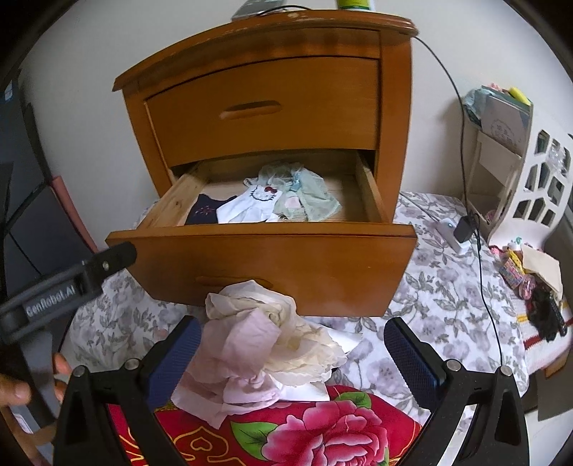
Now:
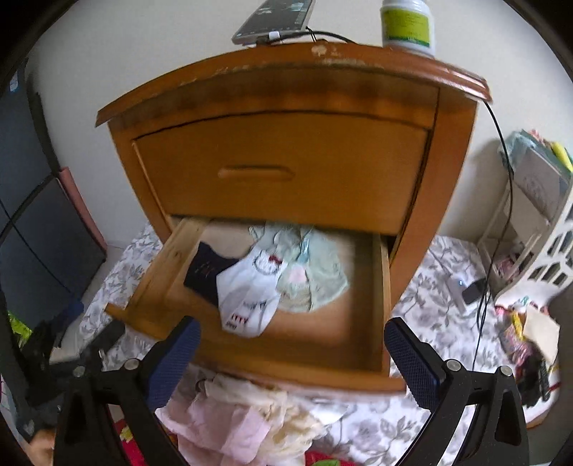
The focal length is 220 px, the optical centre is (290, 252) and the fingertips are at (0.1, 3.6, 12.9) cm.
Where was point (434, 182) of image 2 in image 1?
[393, 101]
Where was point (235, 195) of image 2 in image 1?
[234, 132]
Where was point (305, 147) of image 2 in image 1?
[288, 84]
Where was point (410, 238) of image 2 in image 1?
[388, 157]
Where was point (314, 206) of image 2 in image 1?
[300, 131]
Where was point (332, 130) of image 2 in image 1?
[307, 69]
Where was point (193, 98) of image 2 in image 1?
[202, 58]
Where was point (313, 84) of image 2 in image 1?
[291, 39]
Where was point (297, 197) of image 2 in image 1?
[285, 125]
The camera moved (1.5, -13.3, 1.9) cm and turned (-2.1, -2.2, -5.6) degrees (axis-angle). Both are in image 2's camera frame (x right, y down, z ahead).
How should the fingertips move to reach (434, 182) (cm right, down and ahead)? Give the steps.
Same point in image 1: (393, 101)
Lens distortion: too large to triangulate
Depth ≈ 19.5 cm
Right of the camera ≈ 15.9 cm
Down from the camera ≈ -7.6 cm
Offset = (right, down, depth) - fingertips = (15.9, -7.6, 19.5) - (0.1, 3.6, 12.9) = (15.8, -11.2, 6.6) cm
Would the fingertips close on that exact spot? no
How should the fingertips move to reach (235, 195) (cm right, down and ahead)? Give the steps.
Same point in image 1: (234, 132)
Lens distortion: too large to triangulate
Depth ≈ 28.5 cm
Right of the camera ≈ -7.4 cm
Down from the camera ≈ -7.7 cm
Offset = (right, down, depth) - fingertips = (-7.4, -7.7, 28.5) - (0.1, 3.6, 12.9) = (-7.5, -11.3, 15.6) cm
Would the fingertips close on that exact spot? no
